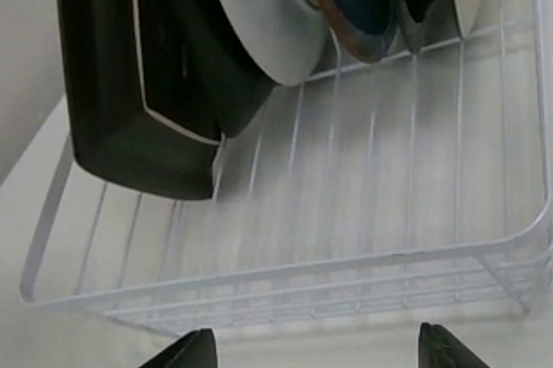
Query: Is the fingertip distance to the dish rack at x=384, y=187 shorter than 8 in? Write 1 for yes and 0 for no.
Result: 0
